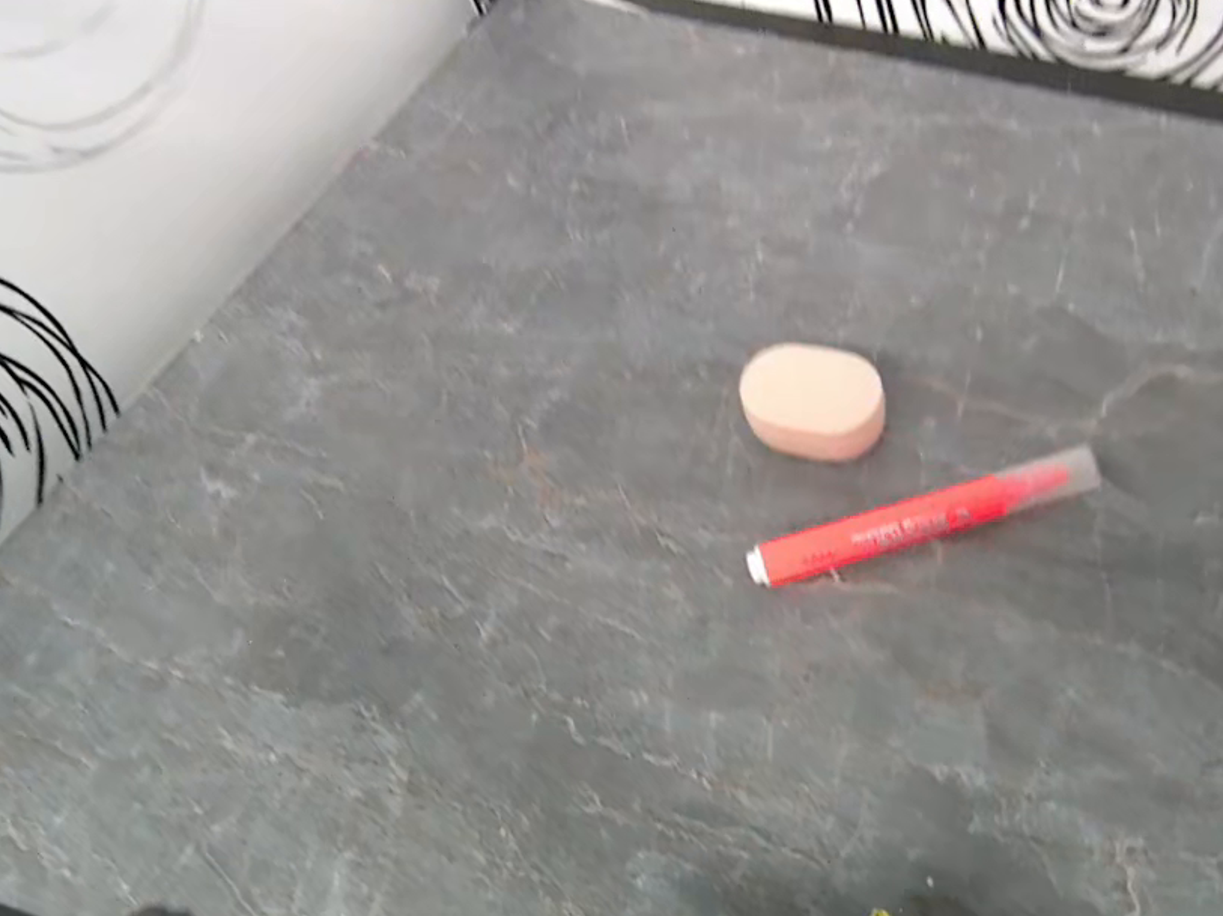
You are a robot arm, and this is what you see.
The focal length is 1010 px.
Input: To grasp the pink oval bar, what opening width is needed in cm?
Output: 6.2
Input: Along the viewing direction, how far away is the red marker in cm?
Output: 38.9
